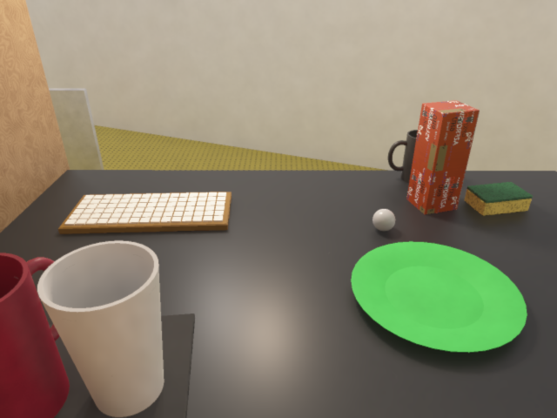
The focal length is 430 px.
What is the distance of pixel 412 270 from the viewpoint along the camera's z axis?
673 mm

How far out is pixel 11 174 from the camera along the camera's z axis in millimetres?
812

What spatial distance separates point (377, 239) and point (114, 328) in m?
0.560

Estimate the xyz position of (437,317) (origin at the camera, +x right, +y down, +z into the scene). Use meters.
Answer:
(0.215, 0.147, 0.583)

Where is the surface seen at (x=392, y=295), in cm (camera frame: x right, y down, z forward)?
(16.5, 12.5, 62.1)

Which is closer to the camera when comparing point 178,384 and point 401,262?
point 178,384

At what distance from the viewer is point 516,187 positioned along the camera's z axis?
85.7 cm

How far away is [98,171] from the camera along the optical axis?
3.311 ft

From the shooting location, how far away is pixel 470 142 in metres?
0.778

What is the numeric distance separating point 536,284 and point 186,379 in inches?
21.75

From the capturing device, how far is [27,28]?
86.0 centimetres

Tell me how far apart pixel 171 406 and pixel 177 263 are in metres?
0.384

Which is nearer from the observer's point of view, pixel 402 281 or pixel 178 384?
pixel 178 384

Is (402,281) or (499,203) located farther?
(499,203)

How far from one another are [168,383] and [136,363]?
0.061 meters

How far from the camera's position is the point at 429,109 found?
0.769 metres

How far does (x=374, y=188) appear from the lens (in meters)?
0.930

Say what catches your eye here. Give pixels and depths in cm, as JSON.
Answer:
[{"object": "box", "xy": [441, 155], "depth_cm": 77.4}, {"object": "sponge", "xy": [498, 198], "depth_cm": 81.5}, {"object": "cup", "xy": [111, 331], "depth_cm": 26.9}, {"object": "ball", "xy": [384, 219], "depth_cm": 75.6}]
